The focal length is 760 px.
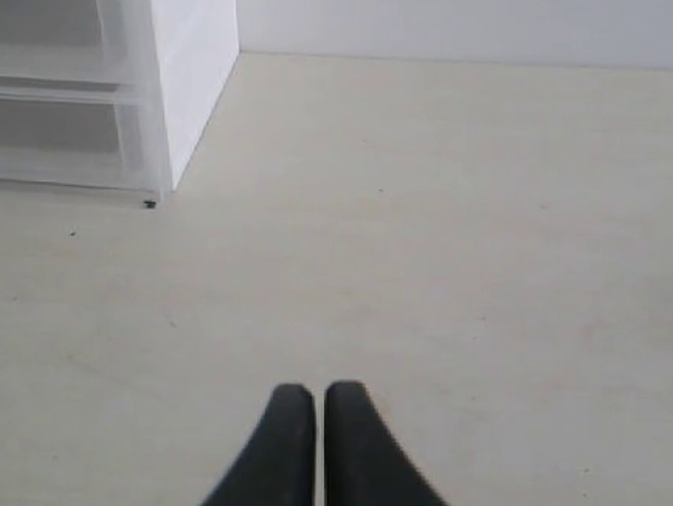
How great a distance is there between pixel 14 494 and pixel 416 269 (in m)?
0.232

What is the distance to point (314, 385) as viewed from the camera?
1.185 ft

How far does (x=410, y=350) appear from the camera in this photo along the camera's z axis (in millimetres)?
383

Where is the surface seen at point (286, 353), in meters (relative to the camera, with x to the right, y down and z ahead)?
(-0.025, 0.049, 0.379)

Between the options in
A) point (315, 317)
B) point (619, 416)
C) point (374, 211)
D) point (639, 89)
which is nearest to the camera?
point (619, 416)

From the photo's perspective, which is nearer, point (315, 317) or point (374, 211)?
point (315, 317)

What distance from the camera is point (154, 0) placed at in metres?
0.423

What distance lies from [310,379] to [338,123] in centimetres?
26.4

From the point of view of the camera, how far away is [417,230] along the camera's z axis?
18.33 inches

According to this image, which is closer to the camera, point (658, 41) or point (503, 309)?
point (503, 309)

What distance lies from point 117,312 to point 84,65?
5.85 inches

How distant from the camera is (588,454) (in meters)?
0.335

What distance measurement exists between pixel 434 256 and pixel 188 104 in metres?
0.199

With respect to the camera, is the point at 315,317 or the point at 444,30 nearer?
the point at 315,317

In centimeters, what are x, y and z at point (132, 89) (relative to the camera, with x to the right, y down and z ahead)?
(-11.9, -9.6, 44.4)

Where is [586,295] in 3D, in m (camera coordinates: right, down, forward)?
(0.136, 0.023, 0.420)

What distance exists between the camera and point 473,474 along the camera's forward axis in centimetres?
32.5

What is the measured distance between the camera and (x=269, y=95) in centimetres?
60.9

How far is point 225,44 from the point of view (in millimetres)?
613

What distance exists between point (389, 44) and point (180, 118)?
0.240m

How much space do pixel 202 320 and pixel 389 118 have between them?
257 millimetres

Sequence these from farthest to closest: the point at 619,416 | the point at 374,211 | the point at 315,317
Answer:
the point at 374,211, the point at 315,317, the point at 619,416

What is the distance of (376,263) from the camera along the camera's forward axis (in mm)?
438
